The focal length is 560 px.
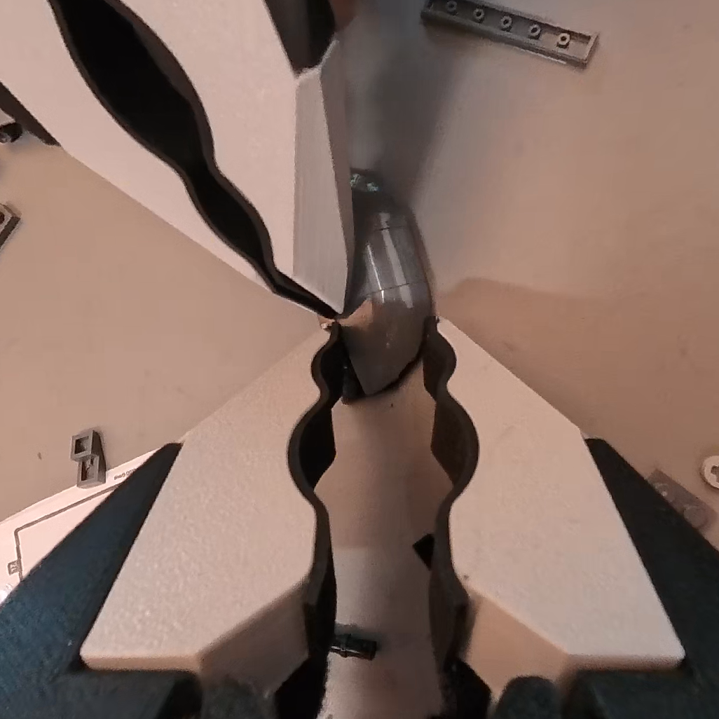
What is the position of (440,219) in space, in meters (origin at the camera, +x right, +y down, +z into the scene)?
(0.023, -0.038, 0.156)

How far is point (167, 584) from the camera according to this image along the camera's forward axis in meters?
0.07

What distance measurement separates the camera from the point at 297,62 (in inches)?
3.43

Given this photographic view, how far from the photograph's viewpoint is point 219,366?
6.75 inches

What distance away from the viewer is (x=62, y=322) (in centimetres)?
19.0

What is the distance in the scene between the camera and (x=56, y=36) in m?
0.10

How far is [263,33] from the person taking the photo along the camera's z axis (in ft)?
0.28

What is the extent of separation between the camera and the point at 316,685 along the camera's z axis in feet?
0.50

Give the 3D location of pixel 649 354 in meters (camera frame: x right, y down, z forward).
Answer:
(0.073, -0.001, 0.137)

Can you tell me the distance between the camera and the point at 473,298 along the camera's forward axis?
151 mm

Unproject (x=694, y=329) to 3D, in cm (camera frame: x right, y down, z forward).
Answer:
(8.3, -0.7, 13.4)

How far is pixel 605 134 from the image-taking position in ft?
0.48
